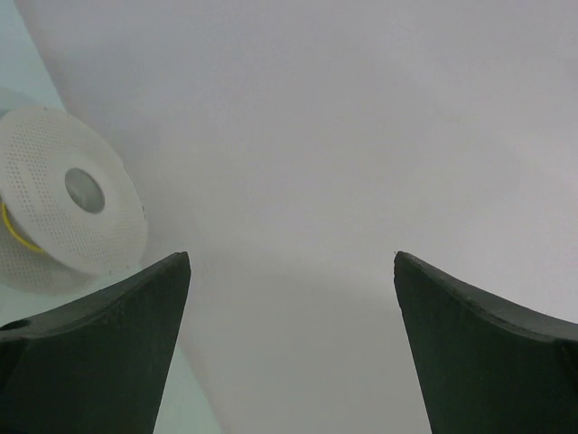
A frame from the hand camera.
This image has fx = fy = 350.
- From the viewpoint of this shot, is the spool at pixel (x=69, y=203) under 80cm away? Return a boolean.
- true
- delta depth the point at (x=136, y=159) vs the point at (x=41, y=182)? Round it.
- 19cm
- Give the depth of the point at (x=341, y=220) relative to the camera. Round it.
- 50cm
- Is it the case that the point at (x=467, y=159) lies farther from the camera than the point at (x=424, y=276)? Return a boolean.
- true
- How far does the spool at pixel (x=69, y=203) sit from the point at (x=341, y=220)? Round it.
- 33cm
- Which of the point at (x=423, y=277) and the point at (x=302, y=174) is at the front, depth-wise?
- the point at (x=423, y=277)
